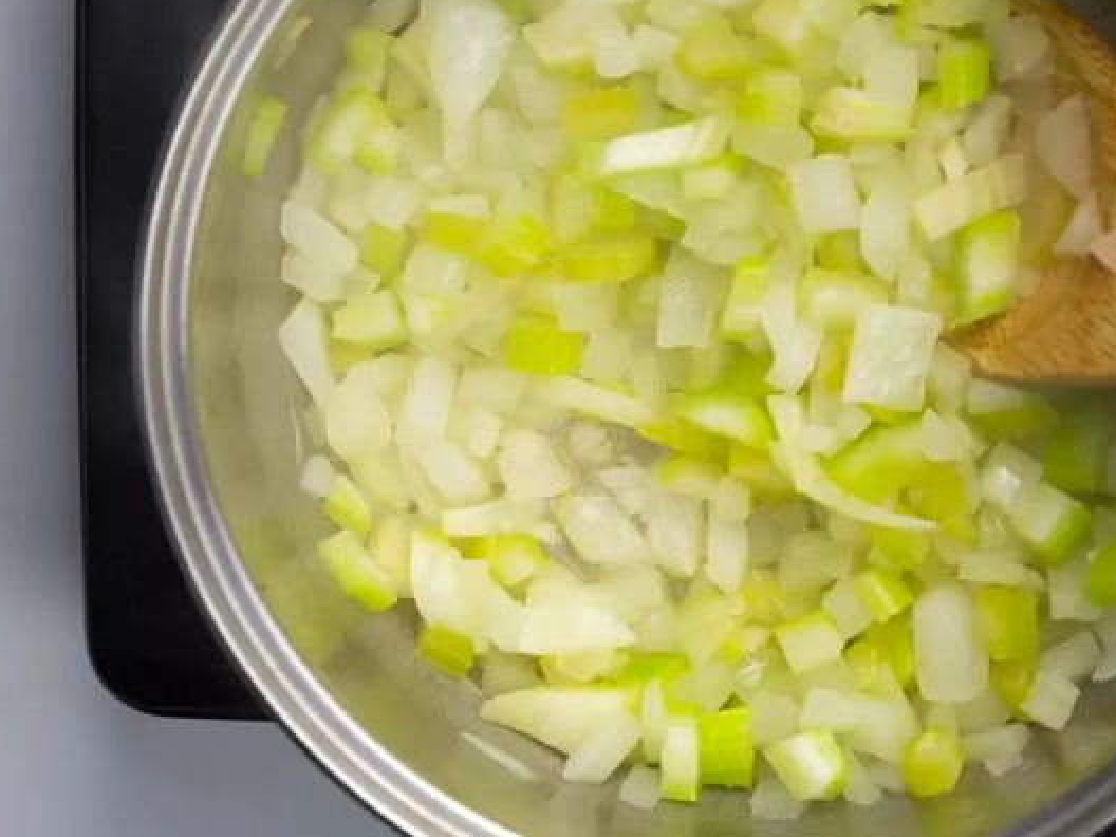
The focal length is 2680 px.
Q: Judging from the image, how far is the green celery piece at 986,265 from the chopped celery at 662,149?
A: They're about 58 mm apart.
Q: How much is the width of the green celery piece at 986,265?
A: Just about 11 mm.
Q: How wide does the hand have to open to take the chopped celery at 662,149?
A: 7 mm or so.
